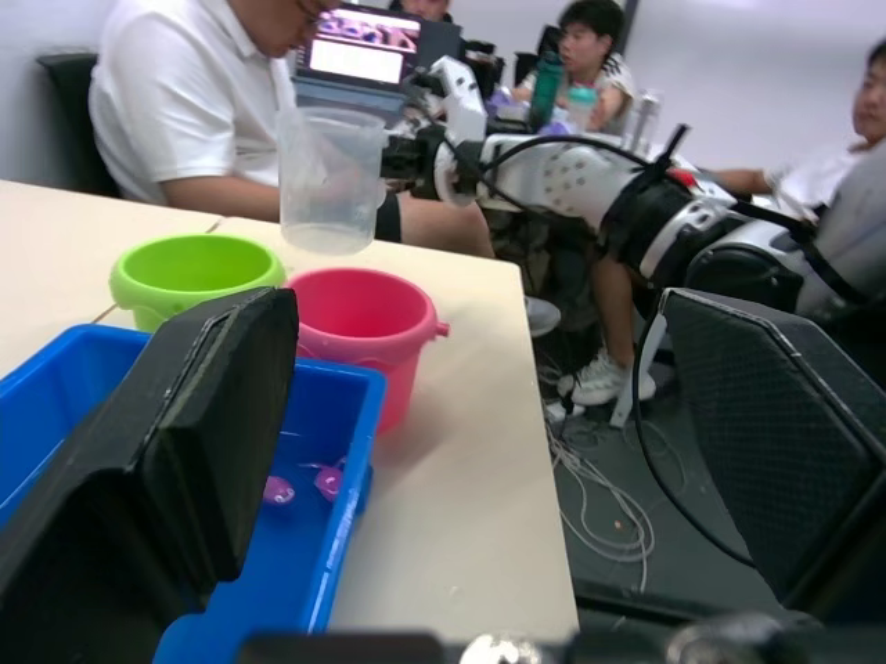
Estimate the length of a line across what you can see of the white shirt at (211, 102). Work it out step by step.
True size ≈ 32.2 cm
Opposite edges: (90, 102), (294, 102)
Apparent size = 294 - 90 = 204 px
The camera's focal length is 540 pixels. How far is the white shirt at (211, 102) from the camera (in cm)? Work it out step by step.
Depth = focal length × true size / apparent size = 540 × 32.2 / 204 = 85.2 cm
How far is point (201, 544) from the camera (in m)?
0.06
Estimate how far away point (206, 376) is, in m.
0.06
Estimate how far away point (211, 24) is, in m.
0.82
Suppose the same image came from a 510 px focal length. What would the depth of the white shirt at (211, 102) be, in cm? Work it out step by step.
Depth = focal length × true size / apparent size = 510 × 32.2 / 204 = 80.5 cm
